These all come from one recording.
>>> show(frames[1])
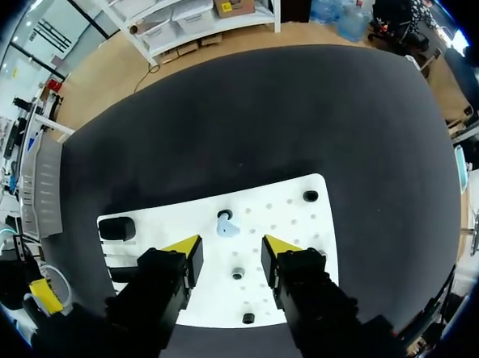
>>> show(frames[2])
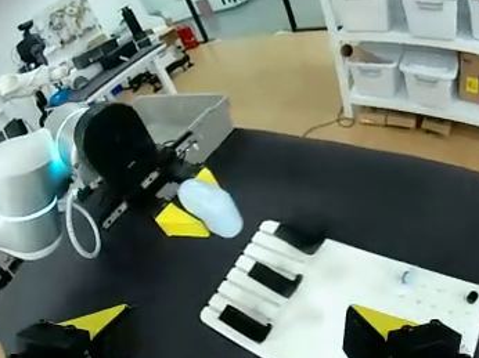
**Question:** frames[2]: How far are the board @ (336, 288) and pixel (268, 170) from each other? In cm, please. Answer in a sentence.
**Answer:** Between the board @ (336, 288) and pixel (268, 170), the distance is 23.5 cm.

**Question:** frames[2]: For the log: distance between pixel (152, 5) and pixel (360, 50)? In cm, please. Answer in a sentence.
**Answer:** A string stretched from pixel (152, 5) to pixel (360, 50) would measure 415.9 cm.

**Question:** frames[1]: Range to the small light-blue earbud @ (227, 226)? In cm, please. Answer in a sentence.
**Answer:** The distance from the camera to the small light-blue earbud @ (227, 226) is 12.9 cm.

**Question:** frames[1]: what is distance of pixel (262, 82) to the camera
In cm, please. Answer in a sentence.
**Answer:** By my estimate, pixel (262, 82) is 18.1 cm from the camera.

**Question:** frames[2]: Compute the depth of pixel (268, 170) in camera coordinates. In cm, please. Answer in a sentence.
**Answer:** Along the camera's viewing axis, pixel (268, 170) is 47.4 cm out.

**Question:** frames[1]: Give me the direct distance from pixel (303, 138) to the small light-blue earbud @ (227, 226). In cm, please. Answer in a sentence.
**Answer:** The real-world distance between pixel (303, 138) and the small light-blue earbud @ (227, 226) is approximately 11.4 cm.

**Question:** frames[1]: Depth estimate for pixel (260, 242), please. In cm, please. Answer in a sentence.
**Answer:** The depth at pixel (260, 242) is 15.2 cm.

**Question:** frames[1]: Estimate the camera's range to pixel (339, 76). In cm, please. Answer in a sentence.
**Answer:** The camera is separated from pixel (339, 76) by 16.7 cm.

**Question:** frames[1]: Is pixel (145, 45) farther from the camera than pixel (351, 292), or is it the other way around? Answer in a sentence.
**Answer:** Between pixel (145, 45) and pixel (351, 292), the more distant from the lens is pixel (145, 45).

